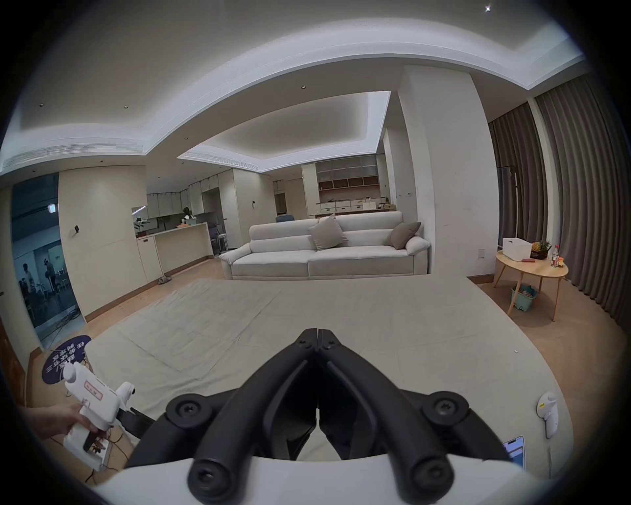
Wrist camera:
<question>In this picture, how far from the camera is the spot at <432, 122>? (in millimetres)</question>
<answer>1251 millimetres</answer>
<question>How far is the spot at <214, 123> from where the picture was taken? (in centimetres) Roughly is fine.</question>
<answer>200 centimetres</answer>
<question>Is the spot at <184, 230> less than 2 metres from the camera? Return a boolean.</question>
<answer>false</answer>
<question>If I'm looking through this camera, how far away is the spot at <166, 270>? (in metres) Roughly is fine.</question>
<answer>3.17 metres</answer>
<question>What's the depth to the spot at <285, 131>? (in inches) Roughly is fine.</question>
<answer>137 inches</answer>
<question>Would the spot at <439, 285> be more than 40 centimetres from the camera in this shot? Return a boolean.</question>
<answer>true</answer>
